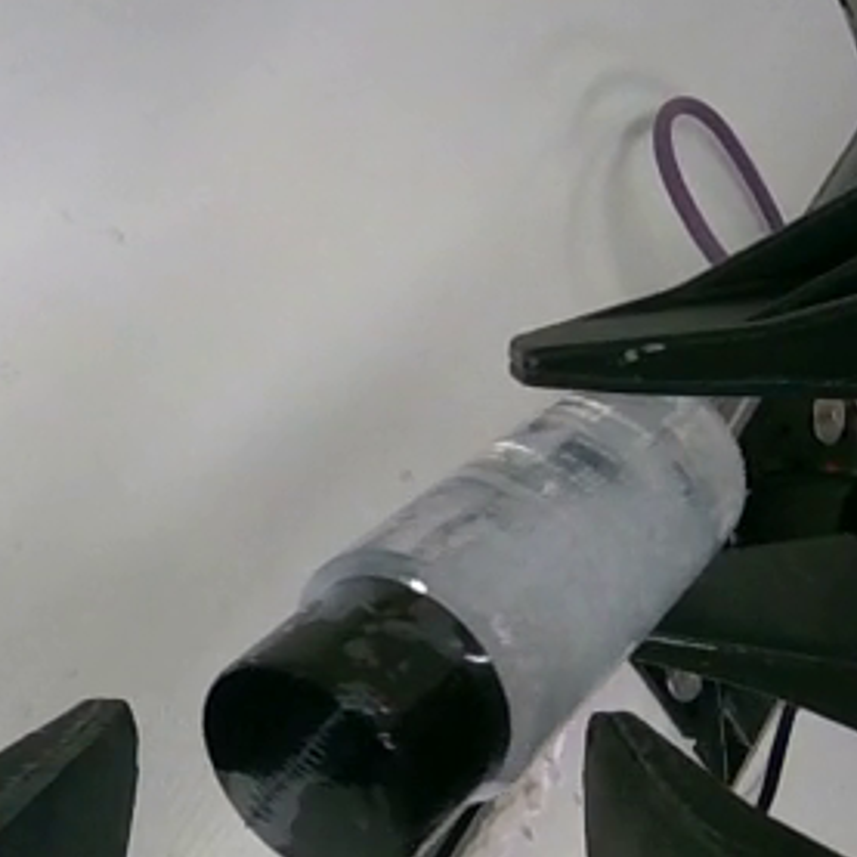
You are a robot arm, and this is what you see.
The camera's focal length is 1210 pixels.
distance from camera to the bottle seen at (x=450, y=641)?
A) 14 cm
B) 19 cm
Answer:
A
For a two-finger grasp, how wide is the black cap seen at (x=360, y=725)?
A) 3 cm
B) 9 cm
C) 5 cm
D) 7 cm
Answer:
A
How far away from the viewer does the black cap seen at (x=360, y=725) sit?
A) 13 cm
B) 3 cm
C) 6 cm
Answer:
A
